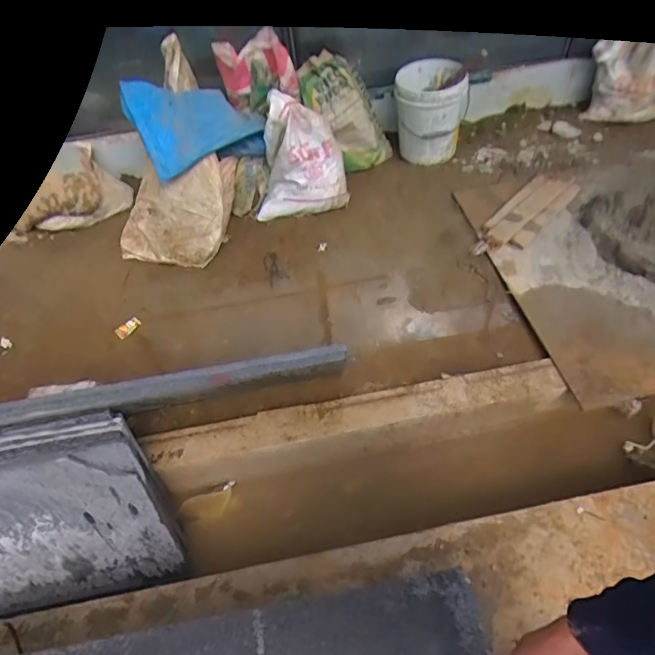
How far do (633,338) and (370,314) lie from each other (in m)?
0.85

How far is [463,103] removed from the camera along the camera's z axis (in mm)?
1800

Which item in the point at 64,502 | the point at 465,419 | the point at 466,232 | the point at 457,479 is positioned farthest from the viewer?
the point at 466,232

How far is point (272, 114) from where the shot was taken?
1638mm

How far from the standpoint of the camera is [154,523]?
1.21m

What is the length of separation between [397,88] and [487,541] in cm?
164.4

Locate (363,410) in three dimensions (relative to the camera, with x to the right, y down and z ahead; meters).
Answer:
(0.107, 0.245, 1.420)

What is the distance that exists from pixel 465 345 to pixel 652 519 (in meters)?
0.65

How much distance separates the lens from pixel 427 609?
970 millimetres

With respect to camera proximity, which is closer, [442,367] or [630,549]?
[630,549]

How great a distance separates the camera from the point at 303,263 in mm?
1896

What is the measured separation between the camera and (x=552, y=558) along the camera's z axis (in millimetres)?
1191

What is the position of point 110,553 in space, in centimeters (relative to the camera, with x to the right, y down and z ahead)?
(-57.3, 59.5, 126.4)

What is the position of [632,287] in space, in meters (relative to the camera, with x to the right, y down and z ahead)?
(1.027, -0.133, 1.609)

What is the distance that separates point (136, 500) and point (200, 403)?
15.28 inches

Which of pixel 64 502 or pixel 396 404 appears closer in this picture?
pixel 64 502

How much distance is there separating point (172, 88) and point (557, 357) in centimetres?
169.0

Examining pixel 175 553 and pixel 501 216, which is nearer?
pixel 175 553

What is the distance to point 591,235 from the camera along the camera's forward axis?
1723 mm

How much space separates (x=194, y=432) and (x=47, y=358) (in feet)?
2.43

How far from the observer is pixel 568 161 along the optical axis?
2136mm

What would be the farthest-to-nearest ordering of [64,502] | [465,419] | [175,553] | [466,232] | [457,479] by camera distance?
1. [466,232]
2. [457,479]
3. [465,419]
4. [175,553]
5. [64,502]

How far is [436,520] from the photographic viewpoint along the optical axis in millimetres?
1667
